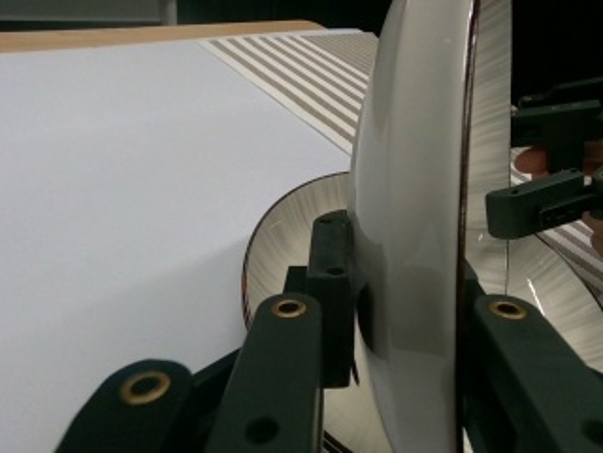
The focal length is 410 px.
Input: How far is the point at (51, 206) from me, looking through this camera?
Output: 24.1 cm
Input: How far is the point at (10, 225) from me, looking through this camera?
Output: 22.6 cm
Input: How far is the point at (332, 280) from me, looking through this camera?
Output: 8.1 cm
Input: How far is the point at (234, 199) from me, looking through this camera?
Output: 27.5 cm
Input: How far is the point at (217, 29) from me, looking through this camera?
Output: 52.7 cm
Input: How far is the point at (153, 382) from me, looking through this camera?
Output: 6.3 cm
